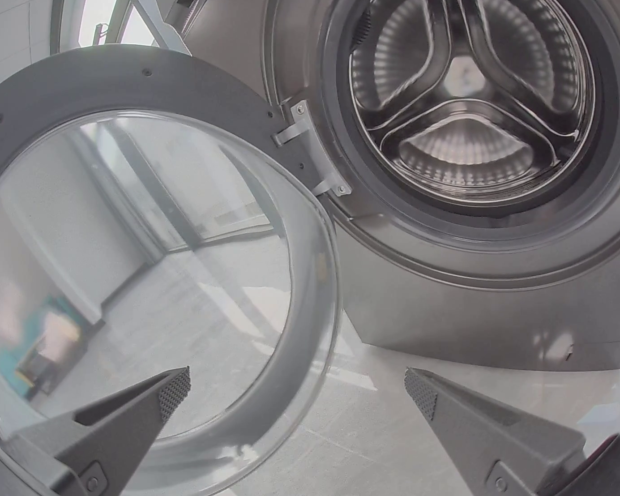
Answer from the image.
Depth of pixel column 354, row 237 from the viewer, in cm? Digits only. 34.5
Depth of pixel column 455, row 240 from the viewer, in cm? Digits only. 25.9
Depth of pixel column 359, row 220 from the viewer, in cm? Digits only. 32.7
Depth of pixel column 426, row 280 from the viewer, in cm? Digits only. 31.8
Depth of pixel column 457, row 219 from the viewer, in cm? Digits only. 26.7
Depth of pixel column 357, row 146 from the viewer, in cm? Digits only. 26.5
